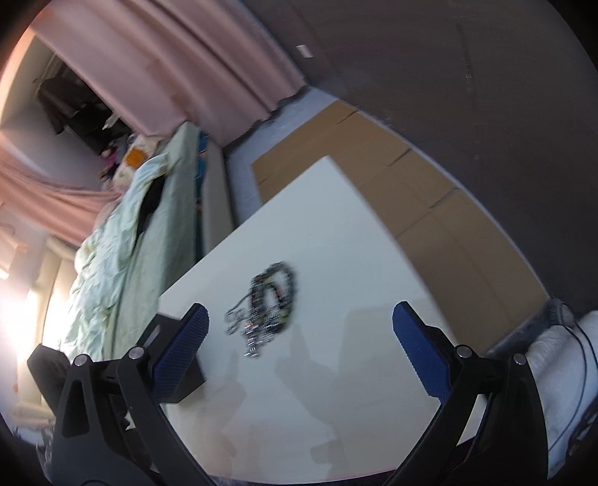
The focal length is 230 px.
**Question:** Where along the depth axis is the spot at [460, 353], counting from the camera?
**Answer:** 6.1 cm

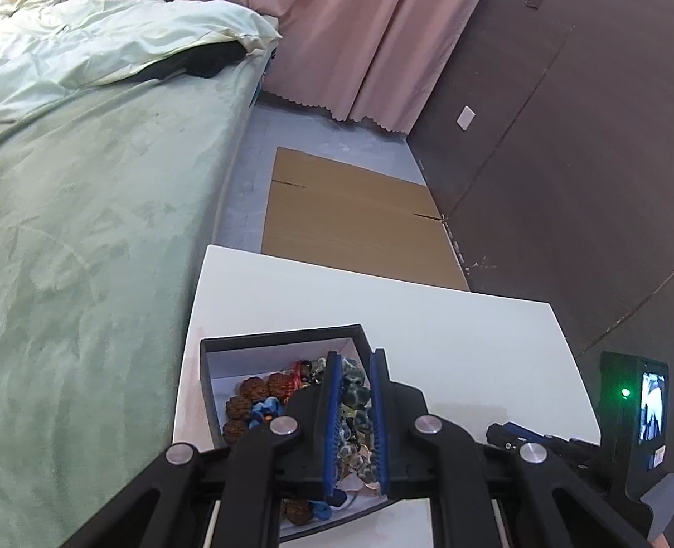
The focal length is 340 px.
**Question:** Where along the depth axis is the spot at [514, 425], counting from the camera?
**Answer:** 25.7 cm

